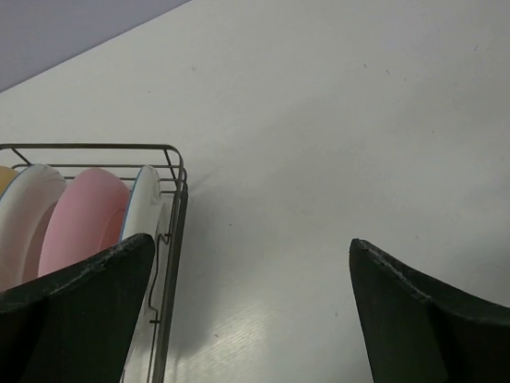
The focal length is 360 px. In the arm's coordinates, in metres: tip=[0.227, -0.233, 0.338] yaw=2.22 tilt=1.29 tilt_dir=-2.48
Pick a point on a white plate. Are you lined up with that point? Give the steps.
White plate: pixel (8, 255)
Spot straight below the gripper: (271, 321)
Offset right in the image ≈ -0.212 m
Offset up in the image ≈ 0.033 m
Image right, in the arm's axes = (cos(yaw), sin(yaw)) = (cos(2.22), sin(2.22)) = (-0.605, 0.797)
Image up, in the arm's axes = (-sin(yaw), cos(yaw)) = (-0.797, -0.605)
Move = offset right × image right + offset up × image up = -0.212 × (-0.605, 0.797) + 0.033 × (-0.797, -0.605) = (0.102, -0.189) m
New position = tip + move = (0.227, -0.233) + (0.102, -0.189) = (0.329, -0.422) m
Length of the move = √(0.102² + (-0.189)²) = 0.215 m
Lined up (within 0.02 m)? 0.215 ≥ 0.02, so no
